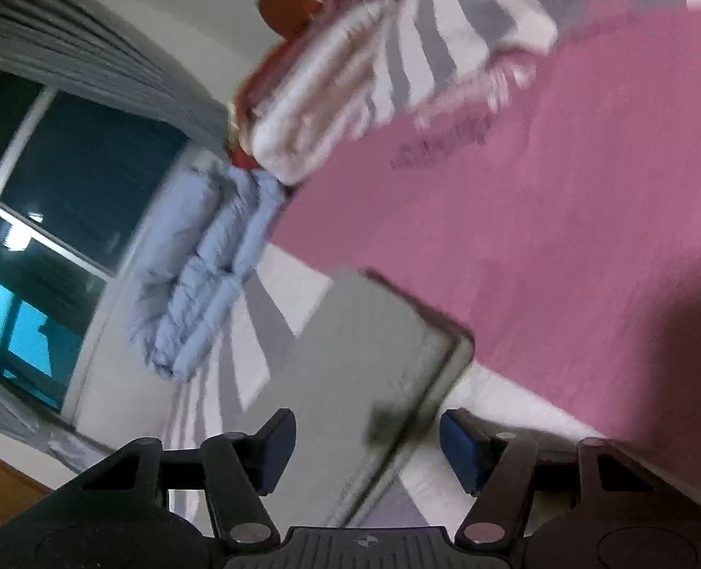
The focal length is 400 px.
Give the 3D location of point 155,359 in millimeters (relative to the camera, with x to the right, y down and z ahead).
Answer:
(-467, 168, 856)

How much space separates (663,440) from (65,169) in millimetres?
2116

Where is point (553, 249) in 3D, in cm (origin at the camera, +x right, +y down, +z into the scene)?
(8.5, -1.6, 15.2)

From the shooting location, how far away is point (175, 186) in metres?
0.834

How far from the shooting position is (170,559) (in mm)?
44

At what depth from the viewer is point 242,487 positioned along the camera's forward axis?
69 millimetres

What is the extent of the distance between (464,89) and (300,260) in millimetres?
285

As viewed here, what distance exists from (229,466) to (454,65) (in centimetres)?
44.1

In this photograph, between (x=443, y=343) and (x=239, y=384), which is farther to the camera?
(x=239, y=384)

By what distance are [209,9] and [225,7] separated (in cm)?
11.3

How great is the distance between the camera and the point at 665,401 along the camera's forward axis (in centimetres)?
8.0

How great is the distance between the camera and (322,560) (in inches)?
1.90

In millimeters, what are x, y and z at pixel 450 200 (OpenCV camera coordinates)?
(65, -56, 254)

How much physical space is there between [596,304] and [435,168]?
21.0 cm

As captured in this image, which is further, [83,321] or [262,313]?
[83,321]

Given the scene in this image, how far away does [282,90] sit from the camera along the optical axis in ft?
2.525

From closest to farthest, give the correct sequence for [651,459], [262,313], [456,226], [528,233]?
[651,459] < [528,233] < [456,226] < [262,313]

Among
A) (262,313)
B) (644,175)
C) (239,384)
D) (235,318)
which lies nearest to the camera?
(644,175)

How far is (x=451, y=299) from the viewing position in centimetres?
19.5

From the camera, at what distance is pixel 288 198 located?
87.6 cm

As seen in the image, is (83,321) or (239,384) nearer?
(239,384)

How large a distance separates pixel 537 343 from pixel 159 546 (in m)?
0.133

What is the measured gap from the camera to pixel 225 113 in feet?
5.166
